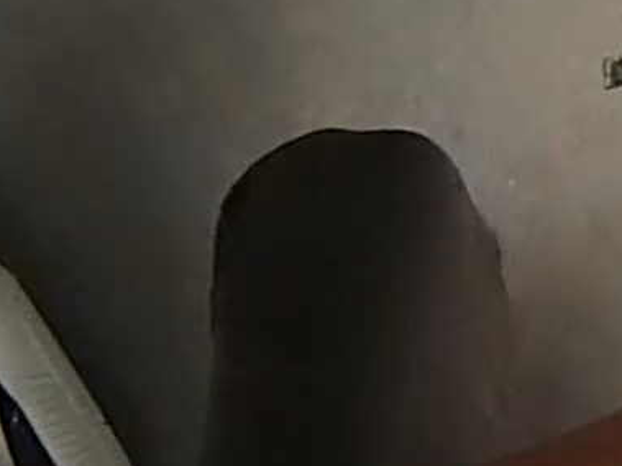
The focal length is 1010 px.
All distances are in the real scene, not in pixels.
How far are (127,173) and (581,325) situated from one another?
393mm

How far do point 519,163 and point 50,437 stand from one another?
38.5 cm

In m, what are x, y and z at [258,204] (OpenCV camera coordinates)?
(-0.025, -0.014, 0.503)

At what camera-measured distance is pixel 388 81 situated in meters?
0.748

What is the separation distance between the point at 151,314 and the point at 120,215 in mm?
85

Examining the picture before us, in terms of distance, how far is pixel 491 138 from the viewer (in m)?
0.749

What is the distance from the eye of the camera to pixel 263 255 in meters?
0.498

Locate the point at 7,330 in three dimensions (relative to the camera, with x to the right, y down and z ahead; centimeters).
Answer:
(-19.5, 6.4, 66.1)

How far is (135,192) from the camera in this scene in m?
0.855

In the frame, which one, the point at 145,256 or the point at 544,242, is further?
the point at 145,256

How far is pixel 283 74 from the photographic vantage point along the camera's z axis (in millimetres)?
743

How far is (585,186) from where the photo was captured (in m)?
0.749

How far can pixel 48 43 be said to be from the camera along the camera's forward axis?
0.764 m

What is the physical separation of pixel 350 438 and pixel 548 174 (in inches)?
14.07

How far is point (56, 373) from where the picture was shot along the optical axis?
67.8cm

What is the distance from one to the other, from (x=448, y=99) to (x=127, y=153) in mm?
278

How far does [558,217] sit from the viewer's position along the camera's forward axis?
751 millimetres

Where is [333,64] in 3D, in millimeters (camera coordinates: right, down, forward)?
(18, -123, 747)

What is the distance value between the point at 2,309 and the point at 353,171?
298mm
